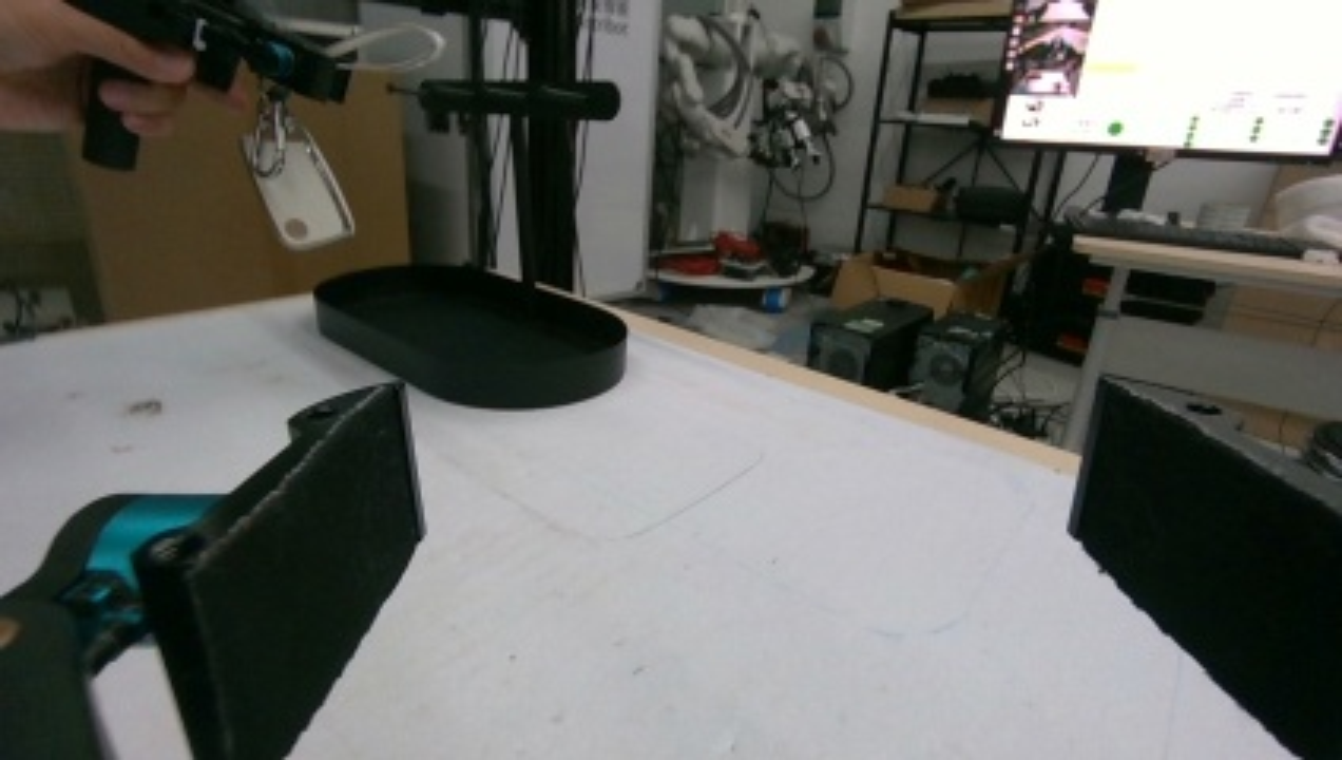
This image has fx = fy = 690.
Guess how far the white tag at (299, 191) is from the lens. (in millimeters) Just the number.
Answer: 380
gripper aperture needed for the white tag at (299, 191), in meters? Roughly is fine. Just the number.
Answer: 0.04
